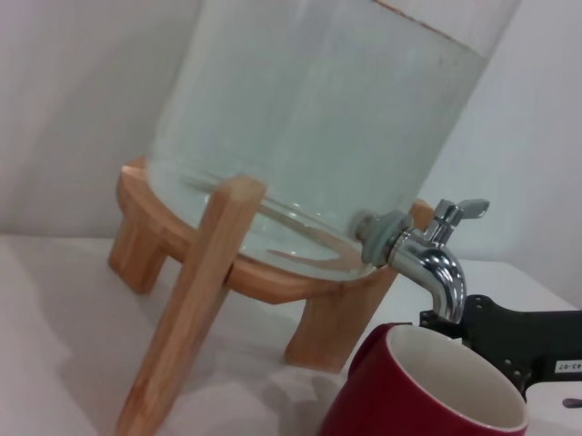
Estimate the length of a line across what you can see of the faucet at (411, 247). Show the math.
Actual size: about 5.0 cm
Endpoints: (355, 234), (456, 258)
Size in pixels = sqrt((456 - 355)^2 + (258 - 234)^2) = 104 px
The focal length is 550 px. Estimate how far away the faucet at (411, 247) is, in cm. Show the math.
Depth = focal length * actual size / size in pixels = 550 * 5.0 / 104 = 26.4 cm
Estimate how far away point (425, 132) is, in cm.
26.3
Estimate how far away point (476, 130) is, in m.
0.64
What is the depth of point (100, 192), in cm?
41.1
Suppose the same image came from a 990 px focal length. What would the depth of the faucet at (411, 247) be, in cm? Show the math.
Depth = focal length * actual size / size in pixels = 990 * 5.0 / 104 = 47.6 cm
